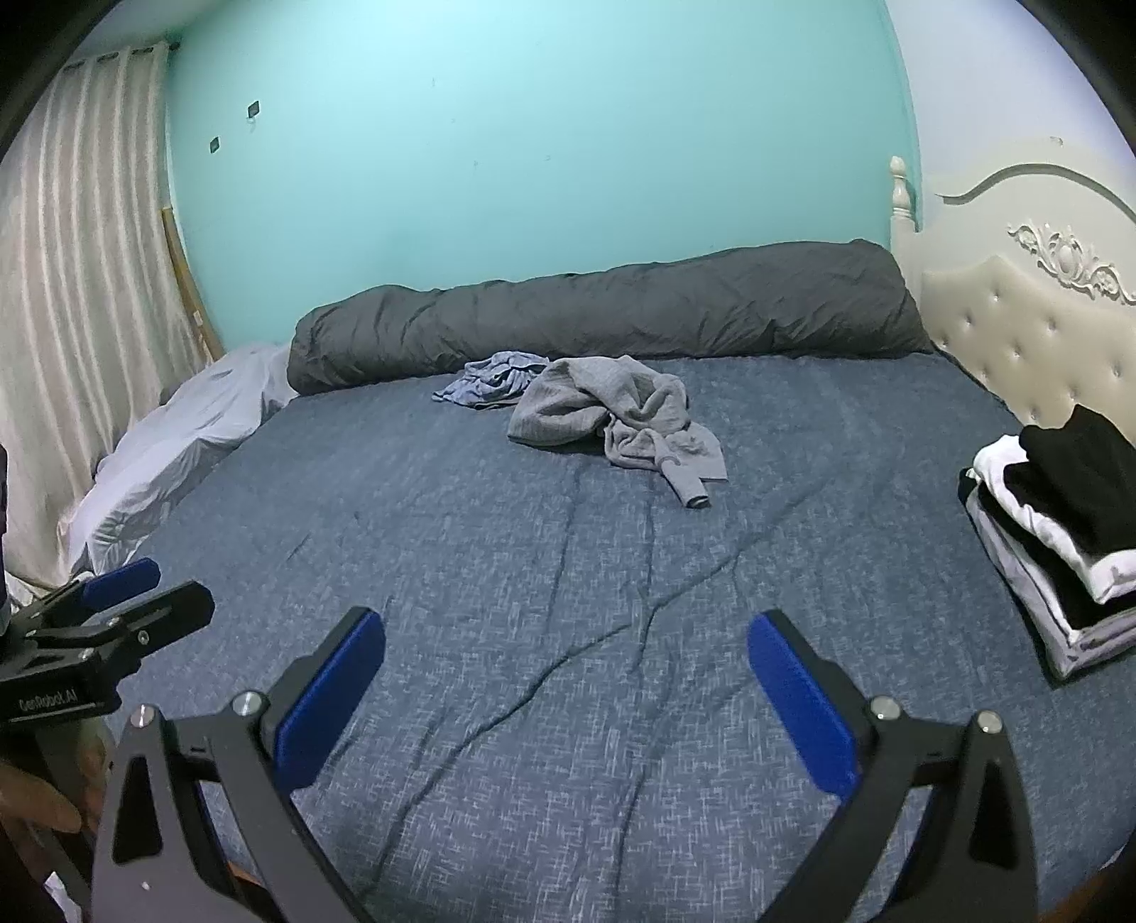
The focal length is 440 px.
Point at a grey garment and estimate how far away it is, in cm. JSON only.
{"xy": [577, 398], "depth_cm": 69.5}
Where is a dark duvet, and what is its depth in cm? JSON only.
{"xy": [566, 741], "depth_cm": 35.5}
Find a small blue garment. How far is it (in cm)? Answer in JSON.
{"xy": [498, 379], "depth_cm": 92.6}
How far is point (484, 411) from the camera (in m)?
0.92
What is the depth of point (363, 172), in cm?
106.4
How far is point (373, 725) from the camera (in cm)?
37.3
